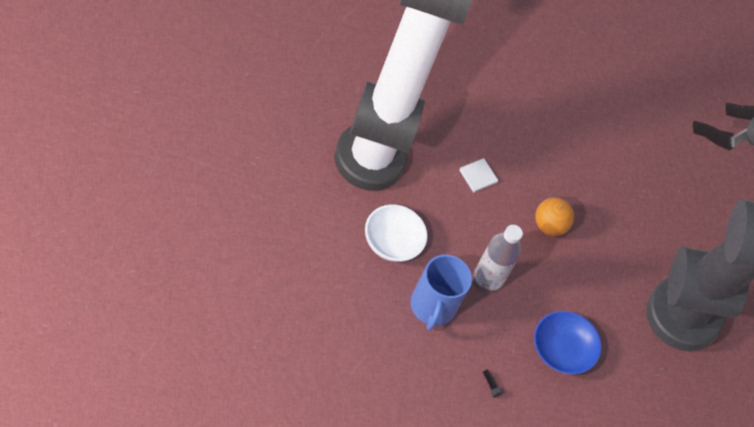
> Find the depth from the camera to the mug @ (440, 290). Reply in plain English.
The mug @ (440, 290) has a depth from the camera of 4.17 m.
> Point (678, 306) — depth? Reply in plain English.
The camera sees point (678, 306) at a depth of 4.11 m.
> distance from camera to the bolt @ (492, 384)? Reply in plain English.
Measured from the camera, the bolt @ (492, 384) is 4.09 m away.
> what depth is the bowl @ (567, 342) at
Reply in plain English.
The bowl @ (567, 342) sits 4.17 m from the camera.
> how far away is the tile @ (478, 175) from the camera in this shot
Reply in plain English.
Seen from the camera, the tile @ (478, 175) lies at a depth of 4.30 m.
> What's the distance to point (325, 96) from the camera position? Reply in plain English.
In this image, the depth of point (325, 96) is roughly 4.32 m.
